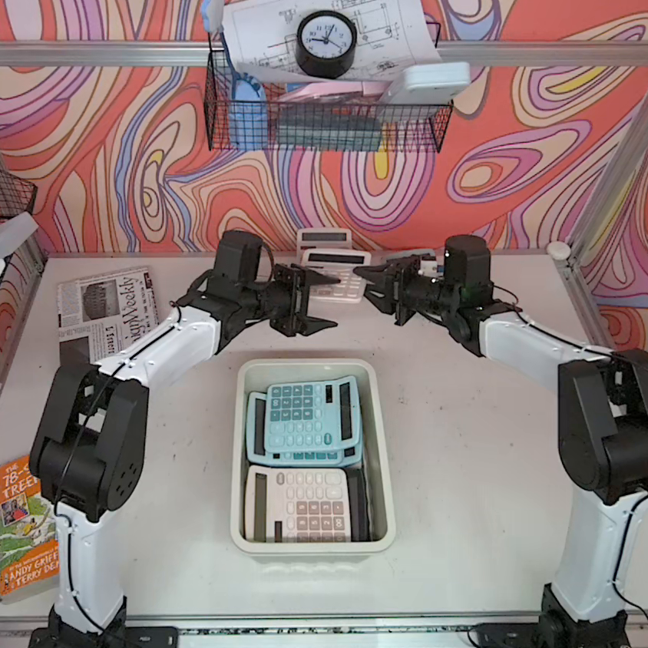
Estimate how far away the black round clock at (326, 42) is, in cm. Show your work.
Real size ≈ 8.6 cm
Edges: (296, 42), (357, 42)
Apparent size = 357 - 296 = 61 px
Focal length ≈ 560 px
Depth = focal length × real size / apparent size = 560 × 8.6 / 61 = 79.0 cm
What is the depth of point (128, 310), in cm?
108.1
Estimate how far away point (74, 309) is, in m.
1.084
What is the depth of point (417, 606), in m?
0.798
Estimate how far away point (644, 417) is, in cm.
54.4
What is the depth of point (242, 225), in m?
1.207
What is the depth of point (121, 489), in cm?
53.9
